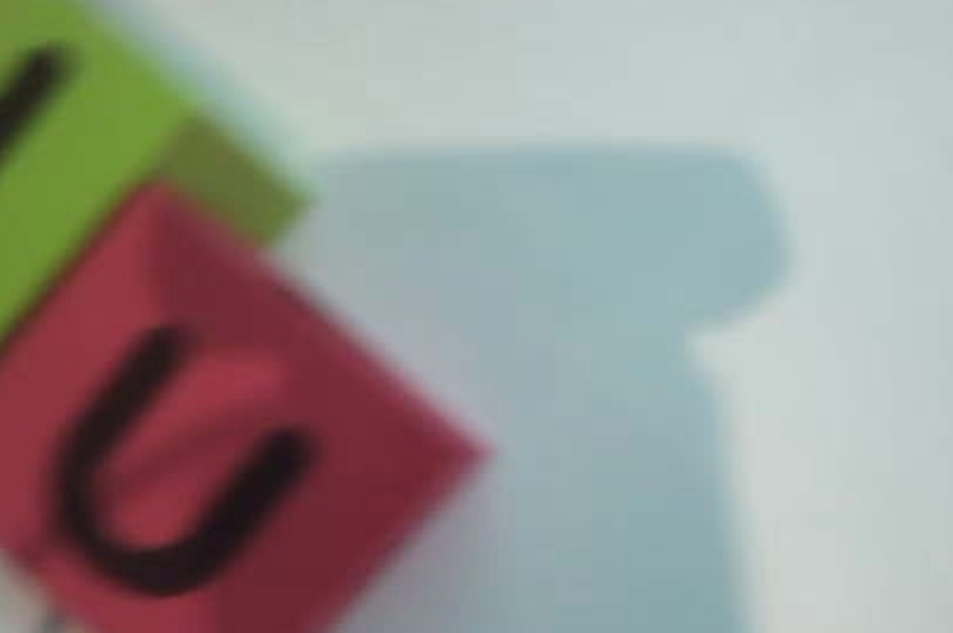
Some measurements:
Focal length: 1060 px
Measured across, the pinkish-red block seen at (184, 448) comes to 52 millimetres.
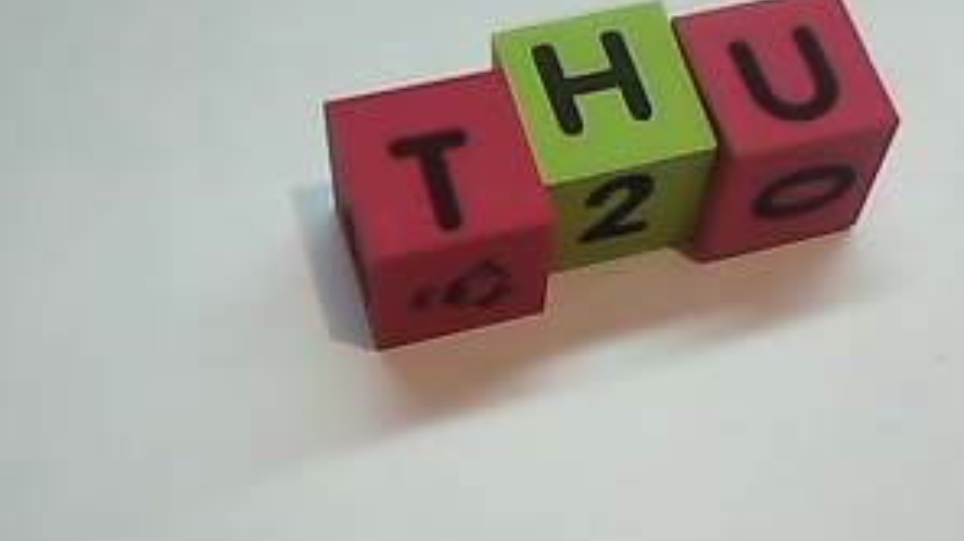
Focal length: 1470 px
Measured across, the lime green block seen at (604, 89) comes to 48 millimetres.
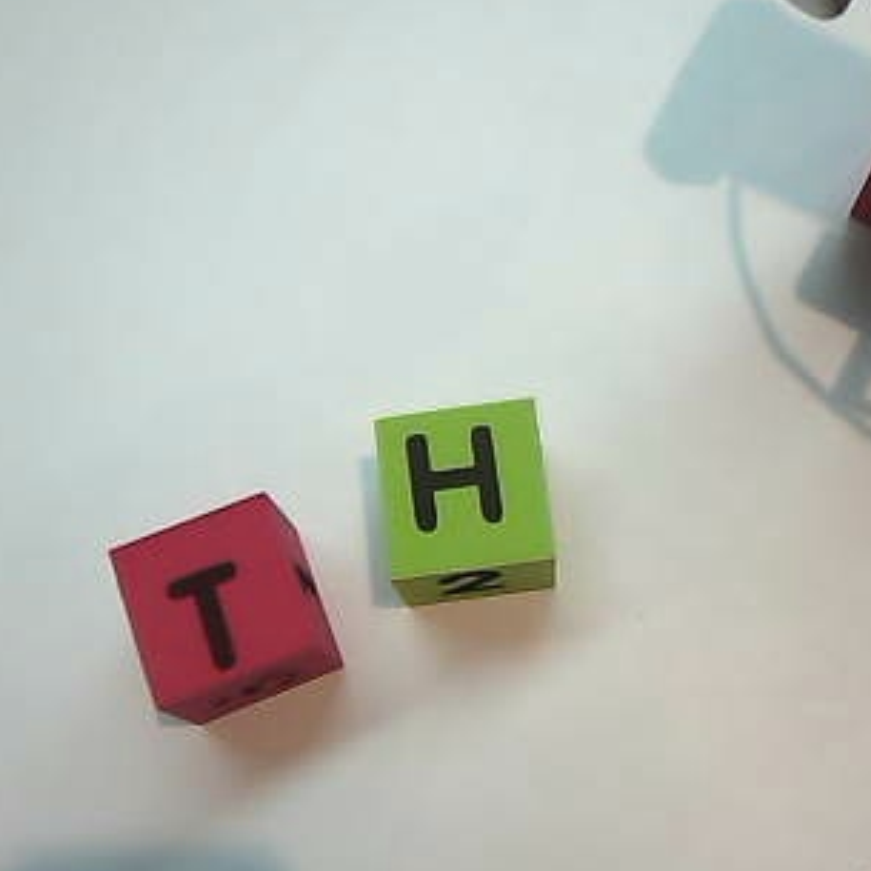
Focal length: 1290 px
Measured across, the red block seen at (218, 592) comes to 54 millimetres.
